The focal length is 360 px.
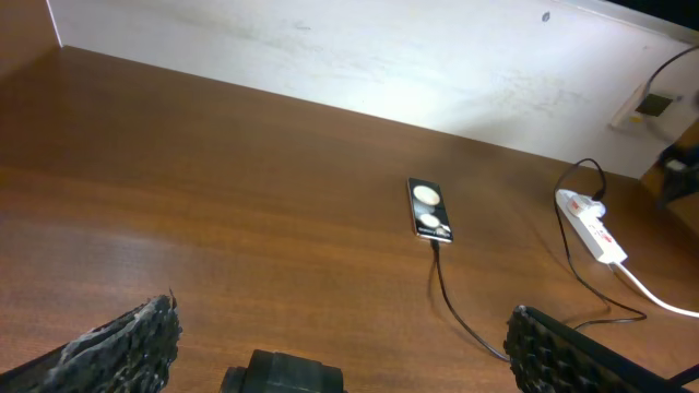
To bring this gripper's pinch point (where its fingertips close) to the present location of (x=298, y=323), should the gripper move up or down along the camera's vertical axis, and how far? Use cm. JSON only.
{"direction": "down", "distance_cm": 12.4}

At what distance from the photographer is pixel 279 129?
0.761 meters

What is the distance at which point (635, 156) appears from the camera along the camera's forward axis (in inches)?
41.16

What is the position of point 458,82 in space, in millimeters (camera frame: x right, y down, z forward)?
(268, -285, 878)

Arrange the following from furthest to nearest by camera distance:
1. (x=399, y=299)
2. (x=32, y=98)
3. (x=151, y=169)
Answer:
1. (x=32, y=98)
2. (x=151, y=169)
3. (x=399, y=299)

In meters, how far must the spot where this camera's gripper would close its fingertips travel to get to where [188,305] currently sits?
0.390

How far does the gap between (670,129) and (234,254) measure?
3.936 ft

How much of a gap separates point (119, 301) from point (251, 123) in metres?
0.446

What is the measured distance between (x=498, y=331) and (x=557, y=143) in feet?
2.334

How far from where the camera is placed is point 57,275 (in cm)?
40.5

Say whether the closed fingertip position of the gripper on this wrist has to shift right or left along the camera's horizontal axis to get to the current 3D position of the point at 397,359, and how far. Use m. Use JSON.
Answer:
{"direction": "right", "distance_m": 0.059}

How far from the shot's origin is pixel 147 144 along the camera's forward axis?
613 millimetres

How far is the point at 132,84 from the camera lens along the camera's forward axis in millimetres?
739

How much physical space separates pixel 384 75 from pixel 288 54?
0.765 ft

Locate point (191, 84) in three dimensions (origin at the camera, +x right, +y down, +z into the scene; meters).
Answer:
(-0.362, -0.257, 0.805)

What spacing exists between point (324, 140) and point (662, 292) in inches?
29.40

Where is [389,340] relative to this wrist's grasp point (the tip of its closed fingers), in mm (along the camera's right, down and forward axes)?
(52, 151, 362)

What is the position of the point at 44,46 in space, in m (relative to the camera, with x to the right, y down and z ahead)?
(-0.641, -0.316, 0.736)

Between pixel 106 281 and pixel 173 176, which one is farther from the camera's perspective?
pixel 173 176

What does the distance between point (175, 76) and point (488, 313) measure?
80.8cm

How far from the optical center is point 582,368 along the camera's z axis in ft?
0.228

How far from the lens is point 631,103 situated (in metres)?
0.923

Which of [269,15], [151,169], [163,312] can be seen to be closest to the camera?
[163,312]

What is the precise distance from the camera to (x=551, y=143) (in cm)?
100.6

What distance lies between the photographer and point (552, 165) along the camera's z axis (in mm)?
1003

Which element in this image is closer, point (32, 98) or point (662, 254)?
point (32, 98)

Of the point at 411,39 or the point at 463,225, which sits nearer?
the point at 463,225
